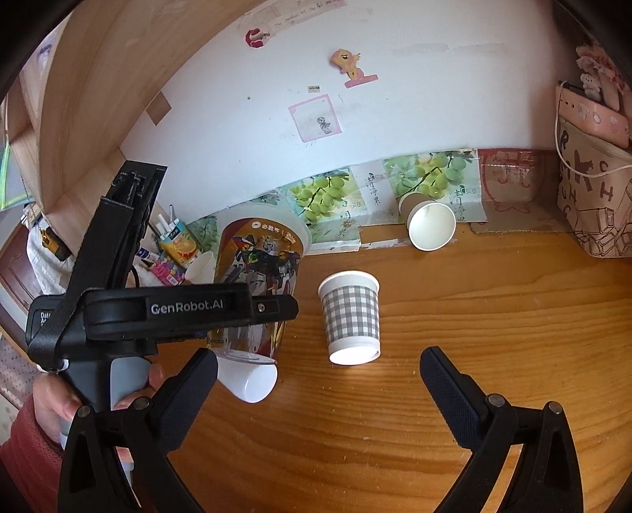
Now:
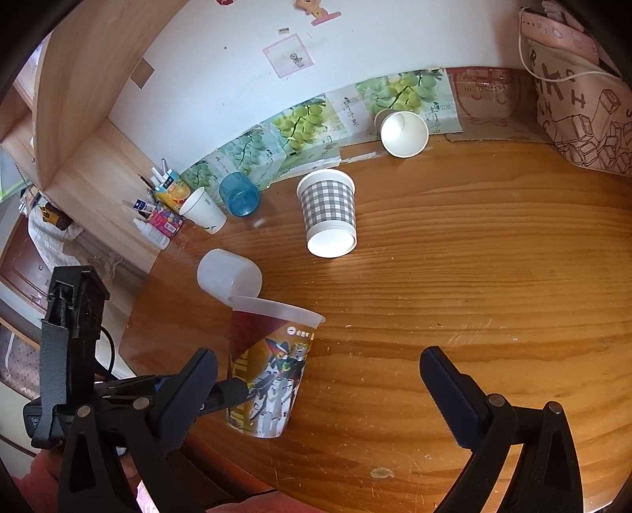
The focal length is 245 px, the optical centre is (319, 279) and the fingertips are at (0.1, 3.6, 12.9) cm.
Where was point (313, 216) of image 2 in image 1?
[338, 327]
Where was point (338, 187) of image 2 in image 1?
[365, 294]
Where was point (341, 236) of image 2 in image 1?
[365, 350]
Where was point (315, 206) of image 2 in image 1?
[341, 316]
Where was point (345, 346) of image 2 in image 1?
[362, 457]
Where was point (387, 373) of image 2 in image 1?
[402, 483]
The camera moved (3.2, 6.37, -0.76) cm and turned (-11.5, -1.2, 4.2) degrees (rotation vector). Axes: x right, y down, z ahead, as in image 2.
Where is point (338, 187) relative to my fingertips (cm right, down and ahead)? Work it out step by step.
In image 1: (365, 294)
Lens distortion: too large to triangulate
Estimated depth ≈ 25.8 cm
Right of the camera ≈ 2.1 cm
Down from the camera ≈ -10.2 cm
From the fingertips = (right, down, depth) − fingertips = (2.1, -10.2, 25.8) − (0.1, 3.6, 12.9) = (2.0, -13.8, 12.9) cm
Would closing now pinch that exact spot? no
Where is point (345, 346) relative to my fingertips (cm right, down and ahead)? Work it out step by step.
In image 1: (362, 457)
Lens distortion: too large to triangulate
Estimated depth ≈ 22.3 cm
Right of the camera ≈ 2.5 cm
Down from the camera ≈ 6.3 cm
From the fingertips = (right, down, depth) − fingertips = (2.5, 6.3, 22.3) − (0.1, 3.6, 12.9) = (2.4, 2.7, 9.4) cm
Would closing now pinch that exact spot? no
